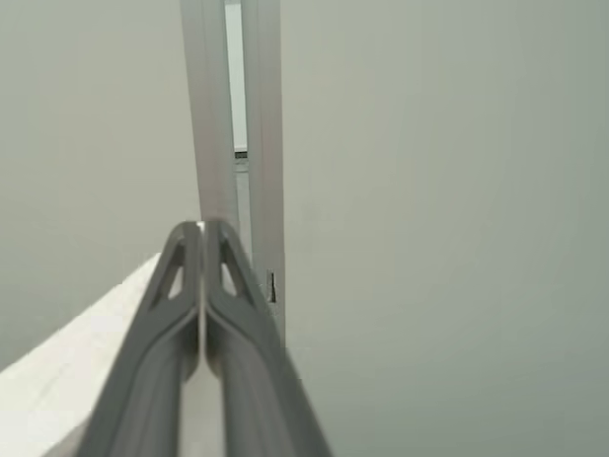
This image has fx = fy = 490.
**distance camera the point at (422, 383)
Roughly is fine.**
The camera is 566 millimeters from the point at (422, 383).

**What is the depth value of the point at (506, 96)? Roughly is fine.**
About 449 millimeters.

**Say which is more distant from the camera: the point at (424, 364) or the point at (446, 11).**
The more distant is the point at (424, 364).

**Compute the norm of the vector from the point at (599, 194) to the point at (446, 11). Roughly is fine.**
Close to 212 millimeters.

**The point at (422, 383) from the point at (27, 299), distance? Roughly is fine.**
Estimated: 442 millimeters.

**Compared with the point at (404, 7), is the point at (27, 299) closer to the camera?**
no

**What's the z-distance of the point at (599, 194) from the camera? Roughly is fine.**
It's about 488 millimeters away.

